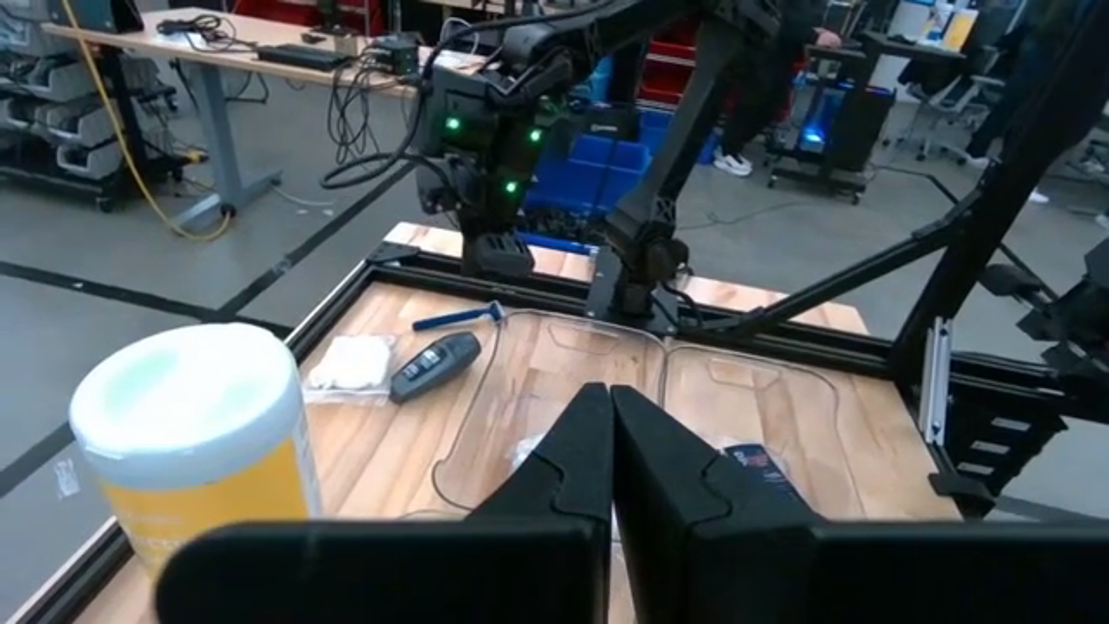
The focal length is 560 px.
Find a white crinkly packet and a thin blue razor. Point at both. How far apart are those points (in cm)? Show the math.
White crinkly packet: pixel (350, 366), depth ≈ 62.8 cm
Thin blue razor: pixel (437, 321), depth ≈ 72.1 cm
Offset across the image ≈ 9.2 cm
Depth offset = 72.1 - 62.8 = 9.3 cm
Straight-line distance = sqrt(offset across the image^2 + depth offset^2) = sqrt(9.2^2 + 9.3^2) = 13.1 cm
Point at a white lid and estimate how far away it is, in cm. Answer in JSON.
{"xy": [193, 453], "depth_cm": 27.5}
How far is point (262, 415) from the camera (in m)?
0.296
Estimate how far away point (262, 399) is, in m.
0.301
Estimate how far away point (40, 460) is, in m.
1.452
